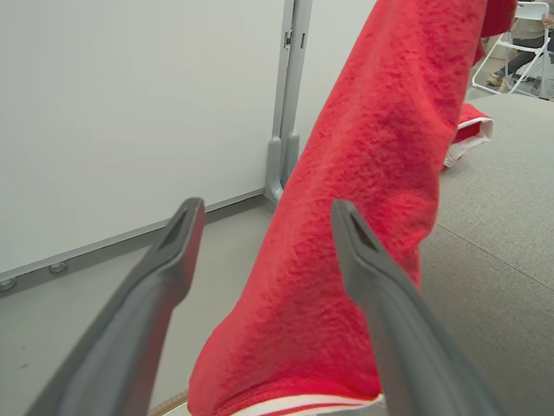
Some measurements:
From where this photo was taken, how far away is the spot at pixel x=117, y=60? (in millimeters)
526

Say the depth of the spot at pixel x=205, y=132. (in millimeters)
718

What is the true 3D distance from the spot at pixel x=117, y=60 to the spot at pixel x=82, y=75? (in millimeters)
67

